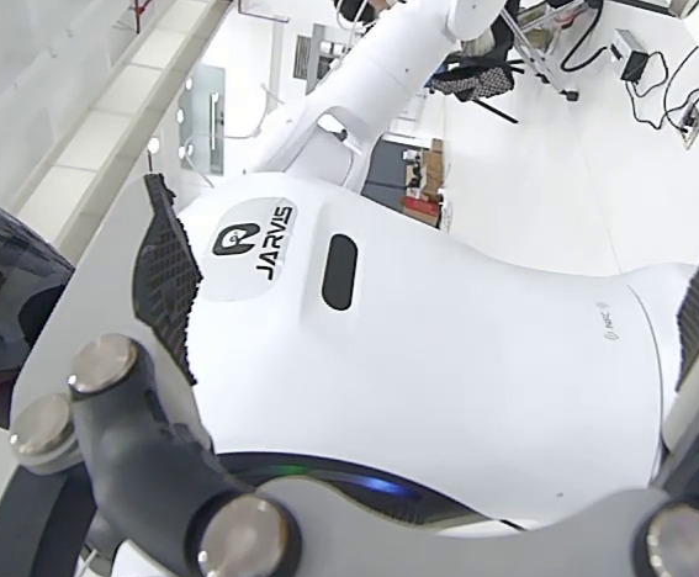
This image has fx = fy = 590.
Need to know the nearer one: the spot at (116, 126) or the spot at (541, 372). The spot at (541, 372)
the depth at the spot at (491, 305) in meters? 0.47 m
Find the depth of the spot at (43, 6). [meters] 4.64 m
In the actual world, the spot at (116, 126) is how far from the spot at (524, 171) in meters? 3.65 m
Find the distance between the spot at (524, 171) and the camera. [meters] 3.37 m
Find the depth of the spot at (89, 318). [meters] 0.10 m
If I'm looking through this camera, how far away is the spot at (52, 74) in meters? 4.93 m
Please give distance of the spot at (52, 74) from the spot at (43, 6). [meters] 0.53 m
